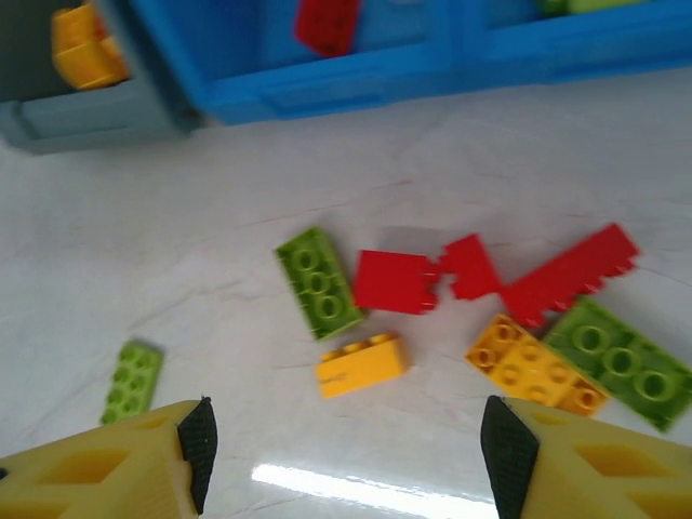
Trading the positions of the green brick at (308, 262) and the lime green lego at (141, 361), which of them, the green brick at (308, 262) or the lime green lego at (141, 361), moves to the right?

the lime green lego

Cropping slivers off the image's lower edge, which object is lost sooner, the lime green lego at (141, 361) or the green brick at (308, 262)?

the lime green lego

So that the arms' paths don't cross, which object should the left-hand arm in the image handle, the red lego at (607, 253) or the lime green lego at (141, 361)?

the lime green lego

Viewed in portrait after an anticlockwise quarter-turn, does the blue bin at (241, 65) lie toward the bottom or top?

bottom

